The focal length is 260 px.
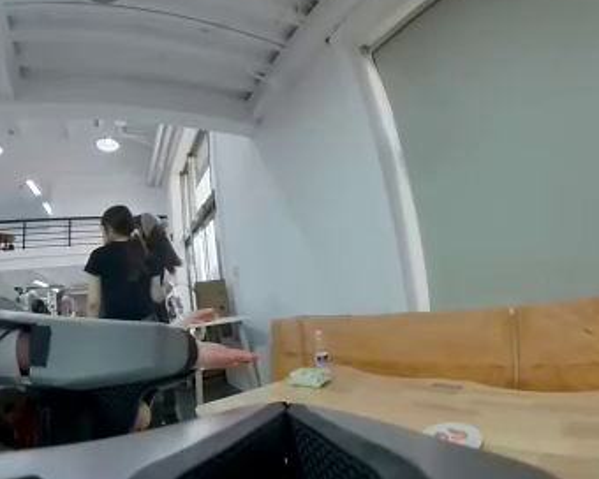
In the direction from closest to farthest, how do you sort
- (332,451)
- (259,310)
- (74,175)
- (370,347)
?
(332,451) → (370,347) → (259,310) → (74,175)

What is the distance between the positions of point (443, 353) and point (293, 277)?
3.920 feet

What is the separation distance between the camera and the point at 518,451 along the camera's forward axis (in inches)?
14.67

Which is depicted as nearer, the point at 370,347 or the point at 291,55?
the point at 370,347

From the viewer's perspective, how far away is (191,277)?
5.902 metres

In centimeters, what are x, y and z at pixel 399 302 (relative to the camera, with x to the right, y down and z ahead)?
(47.0, 28.6, 118.6)

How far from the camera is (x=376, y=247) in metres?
1.322

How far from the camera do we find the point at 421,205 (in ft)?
4.171

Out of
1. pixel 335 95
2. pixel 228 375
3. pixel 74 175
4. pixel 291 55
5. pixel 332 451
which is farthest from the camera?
pixel 74 175

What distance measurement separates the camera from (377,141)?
1.353 metres

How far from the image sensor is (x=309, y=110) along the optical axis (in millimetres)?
1824

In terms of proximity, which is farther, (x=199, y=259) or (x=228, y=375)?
(x=199, y=259)

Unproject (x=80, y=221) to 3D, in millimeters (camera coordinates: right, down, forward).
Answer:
(-5758, -660, 5902)

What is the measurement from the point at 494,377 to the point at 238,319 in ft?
7.032

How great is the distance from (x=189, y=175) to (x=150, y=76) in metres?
4.777

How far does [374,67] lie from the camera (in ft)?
5.062

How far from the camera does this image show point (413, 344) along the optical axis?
1040 millimetres

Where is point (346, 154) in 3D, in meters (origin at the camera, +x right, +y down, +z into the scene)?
(0.267, -0.496, 1.522)

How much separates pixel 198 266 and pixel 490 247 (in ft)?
17.192

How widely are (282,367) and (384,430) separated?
1.978 metres

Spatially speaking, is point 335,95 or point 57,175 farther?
point 57,175

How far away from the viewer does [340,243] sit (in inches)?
60.65

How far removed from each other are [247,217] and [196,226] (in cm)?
314.0
